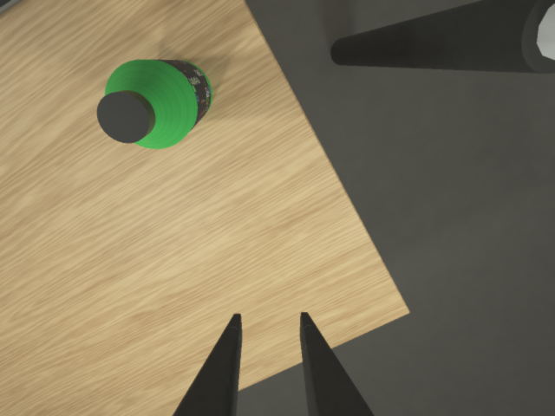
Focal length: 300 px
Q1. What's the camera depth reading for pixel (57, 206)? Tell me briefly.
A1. From the lens, pixel (57, 206) is about 38.1 centimeters away.

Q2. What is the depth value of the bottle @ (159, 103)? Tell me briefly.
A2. The camera is separated from the bottle @ (159, 103) by 20.0 centimeters.

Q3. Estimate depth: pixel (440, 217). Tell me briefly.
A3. Pixel (440, 217) sits 144.9 centimeters from the camera.

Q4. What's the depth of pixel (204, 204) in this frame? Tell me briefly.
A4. The depth at pixel (204, 204) is 39.4 centimeters.

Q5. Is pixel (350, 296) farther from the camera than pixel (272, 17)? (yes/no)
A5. no

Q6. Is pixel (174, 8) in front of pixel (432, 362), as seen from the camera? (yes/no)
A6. yes

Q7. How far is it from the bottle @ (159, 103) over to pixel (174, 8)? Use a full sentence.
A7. The real-world distance between the bottle @ (159, 103) and pixel (174, 8) is approximately 16.4 centimeters.

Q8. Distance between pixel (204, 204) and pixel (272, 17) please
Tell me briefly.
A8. Straight-line distance, pixel (204, 204) to pixel (272, 17): 92.4 centimeters.

